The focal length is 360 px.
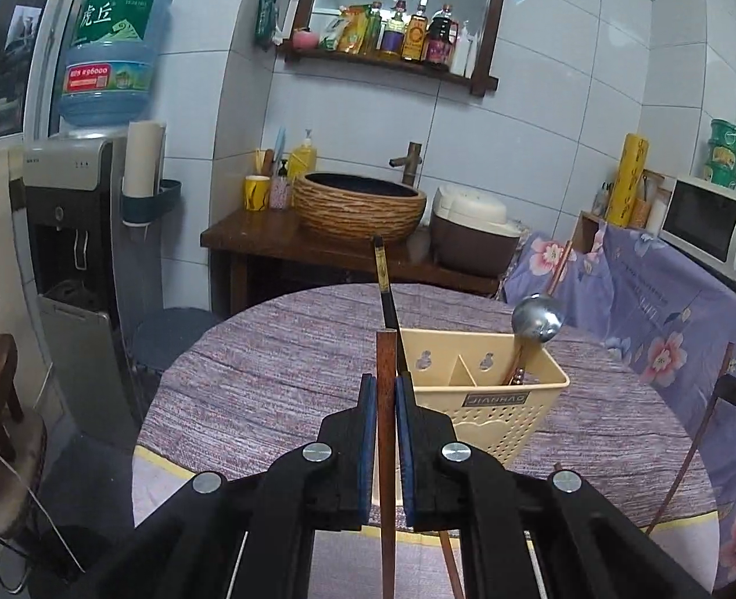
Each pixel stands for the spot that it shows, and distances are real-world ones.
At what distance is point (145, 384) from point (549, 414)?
2.848 ft

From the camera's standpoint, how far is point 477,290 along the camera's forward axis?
890mm

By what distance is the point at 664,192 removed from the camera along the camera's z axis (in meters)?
0.872

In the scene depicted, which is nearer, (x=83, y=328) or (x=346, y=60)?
(x=83, y=328)

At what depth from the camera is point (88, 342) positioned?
72.7cm

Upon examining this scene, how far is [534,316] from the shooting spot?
0.284 meters

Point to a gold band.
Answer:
[383, 275]

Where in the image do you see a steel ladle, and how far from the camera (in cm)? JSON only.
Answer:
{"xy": [537, 318], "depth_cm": 28.2}

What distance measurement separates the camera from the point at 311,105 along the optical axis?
1.106 meters

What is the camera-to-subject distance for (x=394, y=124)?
3.724 feet

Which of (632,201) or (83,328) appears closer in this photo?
(83,328)

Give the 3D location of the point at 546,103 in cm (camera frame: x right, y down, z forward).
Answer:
(66.1, -73.5, 106.6)

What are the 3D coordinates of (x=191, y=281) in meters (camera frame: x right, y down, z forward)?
(-0.525, -0.050, 0.967)

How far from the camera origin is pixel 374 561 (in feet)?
0.768

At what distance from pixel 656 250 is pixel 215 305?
53.71 inches

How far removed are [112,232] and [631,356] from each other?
1405 mm

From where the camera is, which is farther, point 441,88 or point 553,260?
point 441,88

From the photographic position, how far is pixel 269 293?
1.158m

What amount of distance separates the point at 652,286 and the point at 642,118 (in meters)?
0.818
